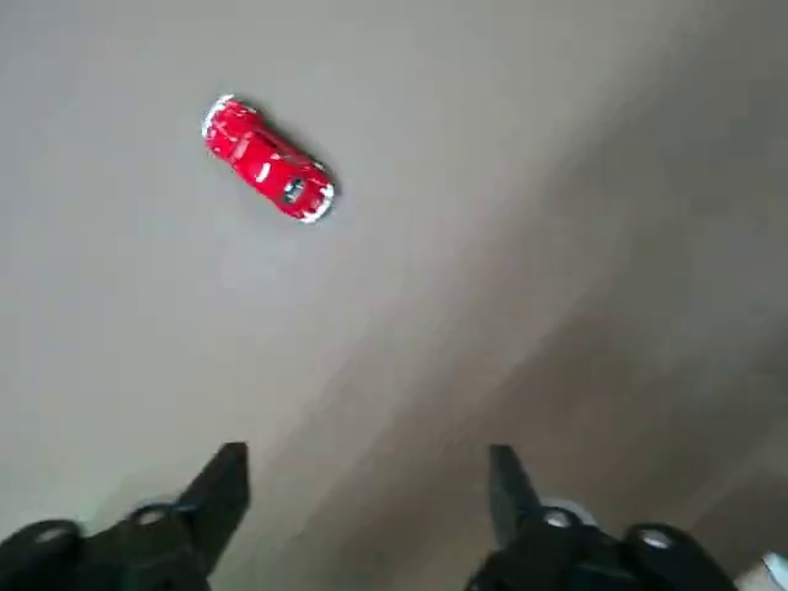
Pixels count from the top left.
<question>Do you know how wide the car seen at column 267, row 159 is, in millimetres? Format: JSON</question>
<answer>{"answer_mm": 49}</answer>
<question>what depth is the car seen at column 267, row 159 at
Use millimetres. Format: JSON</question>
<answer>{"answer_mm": 366}</answer>
